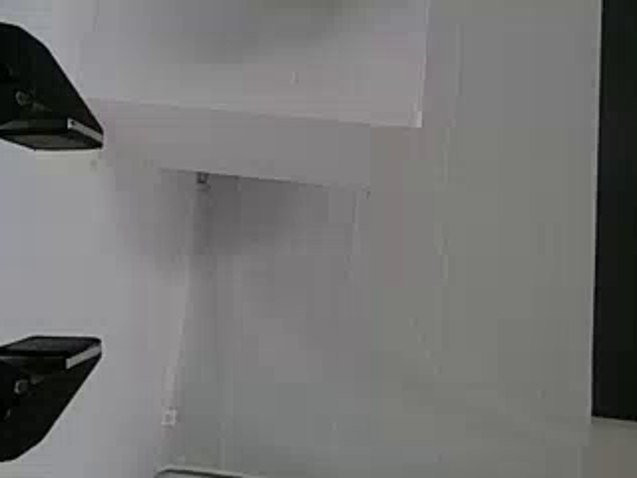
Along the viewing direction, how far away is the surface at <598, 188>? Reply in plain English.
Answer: I'd say 1141 millimetres.
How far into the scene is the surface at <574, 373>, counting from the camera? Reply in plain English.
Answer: Somewhere near 1033 millimetres.
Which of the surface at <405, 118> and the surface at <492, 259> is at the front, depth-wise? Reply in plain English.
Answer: The surface at <405, 118> is closer to the camera.
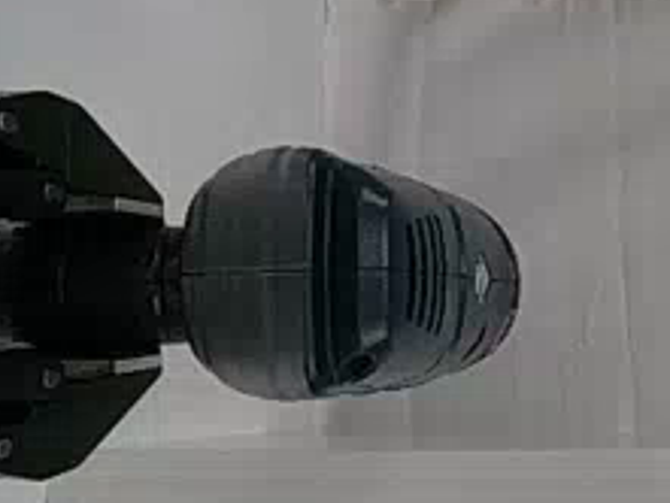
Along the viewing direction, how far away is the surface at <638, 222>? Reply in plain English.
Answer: I'd say 853 millimetres.
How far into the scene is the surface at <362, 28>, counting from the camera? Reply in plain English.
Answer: Somewhere near 994 millimetres.
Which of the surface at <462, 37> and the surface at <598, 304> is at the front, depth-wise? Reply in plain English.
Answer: The surface at <598, 304> is closer to the camera.
